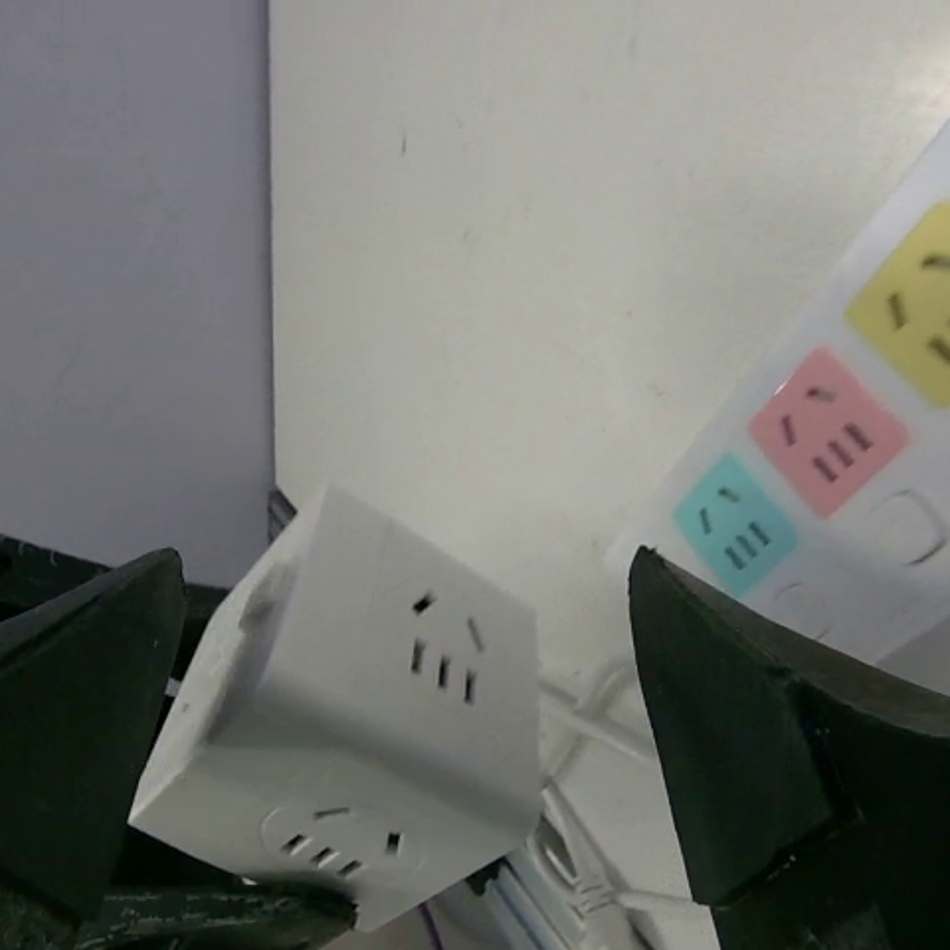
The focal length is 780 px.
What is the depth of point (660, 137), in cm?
26.8
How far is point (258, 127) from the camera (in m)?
0.601
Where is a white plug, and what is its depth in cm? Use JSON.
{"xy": [347, 747], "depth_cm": 12.9}
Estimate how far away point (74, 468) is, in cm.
63.4
